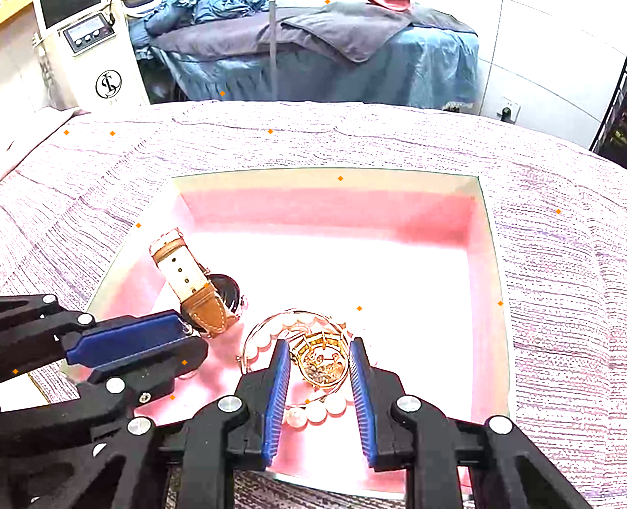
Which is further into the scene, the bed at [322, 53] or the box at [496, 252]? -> The bed sits farther back.
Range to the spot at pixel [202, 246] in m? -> Depth: 0.207 metres.
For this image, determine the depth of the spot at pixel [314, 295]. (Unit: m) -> That's 0.169 metres.
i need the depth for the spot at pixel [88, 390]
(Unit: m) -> That's 0.076 metres.
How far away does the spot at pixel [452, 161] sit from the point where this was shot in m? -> 0.226 metres, roughly.
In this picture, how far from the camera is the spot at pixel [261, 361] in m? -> 0.146 metres, roughly.
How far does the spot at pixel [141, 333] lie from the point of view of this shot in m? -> The spot at pixel [141, 333] sits about 0.115 metres away.
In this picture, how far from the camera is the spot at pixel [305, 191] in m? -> Its depth is about 0.178 metres.
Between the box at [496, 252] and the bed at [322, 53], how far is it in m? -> I get 0.700 metres.
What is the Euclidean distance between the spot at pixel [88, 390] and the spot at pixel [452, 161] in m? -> Best guess: 0.273 metres.
